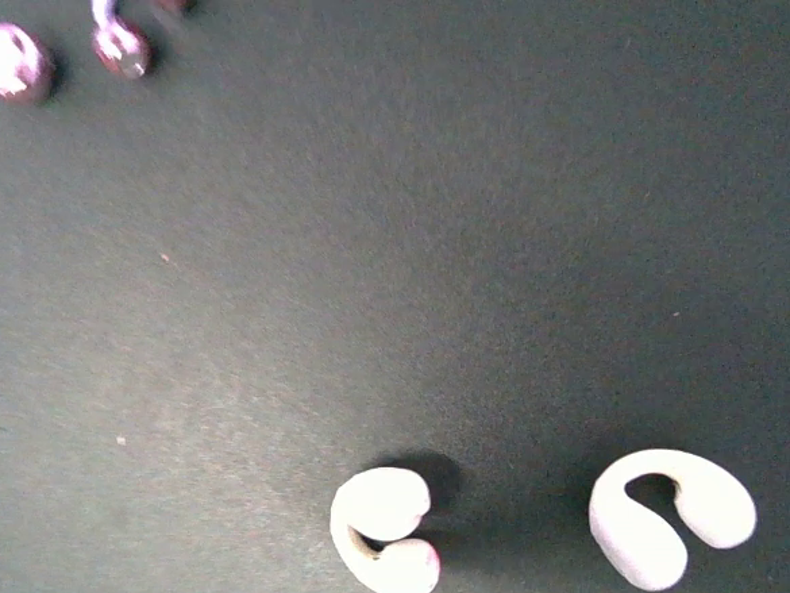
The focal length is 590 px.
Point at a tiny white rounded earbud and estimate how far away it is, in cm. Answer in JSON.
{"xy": [638, 539], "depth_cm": 10.8}
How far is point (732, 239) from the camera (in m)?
0.112
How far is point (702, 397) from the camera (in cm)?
11.4
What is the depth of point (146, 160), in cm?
14.4
